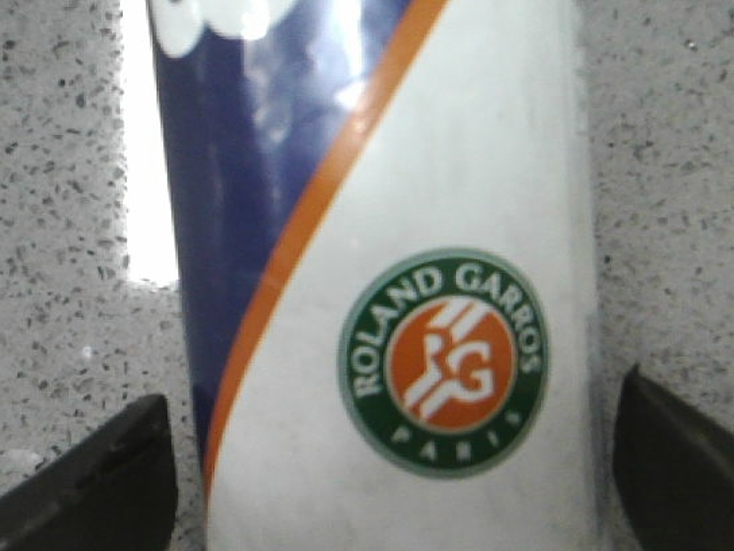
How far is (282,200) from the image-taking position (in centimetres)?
8.3

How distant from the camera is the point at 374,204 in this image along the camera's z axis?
0.270 ft

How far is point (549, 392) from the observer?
0.09 m

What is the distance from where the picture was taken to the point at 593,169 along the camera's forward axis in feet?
0.53

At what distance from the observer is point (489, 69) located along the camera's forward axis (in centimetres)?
8.3

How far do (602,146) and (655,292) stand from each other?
0.04 m

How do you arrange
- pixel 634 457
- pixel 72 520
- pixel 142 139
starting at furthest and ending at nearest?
pixel 142 139 → pixel 634 457 → pixel 72 520

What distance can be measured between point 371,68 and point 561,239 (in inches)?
1.41

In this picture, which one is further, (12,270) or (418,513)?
(12,270)

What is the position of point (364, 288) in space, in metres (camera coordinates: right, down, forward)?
(0.000, 0.002, 0.084)

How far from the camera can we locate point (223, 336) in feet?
0.29

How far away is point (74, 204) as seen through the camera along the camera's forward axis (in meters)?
0.15

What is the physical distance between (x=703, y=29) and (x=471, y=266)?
11.8 cm

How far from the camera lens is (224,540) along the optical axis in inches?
3.77

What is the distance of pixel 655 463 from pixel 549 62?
61mm

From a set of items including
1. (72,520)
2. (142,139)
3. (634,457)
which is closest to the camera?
(72,520)

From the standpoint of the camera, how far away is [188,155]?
88 millimetres

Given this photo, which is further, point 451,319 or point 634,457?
point 634,457

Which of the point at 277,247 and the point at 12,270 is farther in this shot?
the point at 12,270

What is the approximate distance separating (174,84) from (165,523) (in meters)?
0.07

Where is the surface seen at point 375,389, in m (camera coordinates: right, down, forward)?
(0.001, 0.015, 0.086)

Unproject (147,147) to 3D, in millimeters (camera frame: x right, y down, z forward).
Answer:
(-49, -29, 150)
